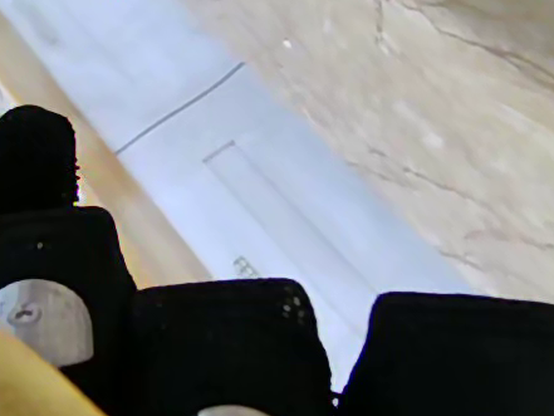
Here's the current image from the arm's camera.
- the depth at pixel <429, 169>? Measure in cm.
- I'd say 37.7 cm.
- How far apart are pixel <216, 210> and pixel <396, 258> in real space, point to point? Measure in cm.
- It's about 12.4 cm.
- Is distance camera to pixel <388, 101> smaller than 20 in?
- Yep.
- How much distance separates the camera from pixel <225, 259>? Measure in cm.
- It's 48.6 cm away.
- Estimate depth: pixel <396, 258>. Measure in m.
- Close to 0.471 m.
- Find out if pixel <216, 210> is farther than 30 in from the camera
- Nope.
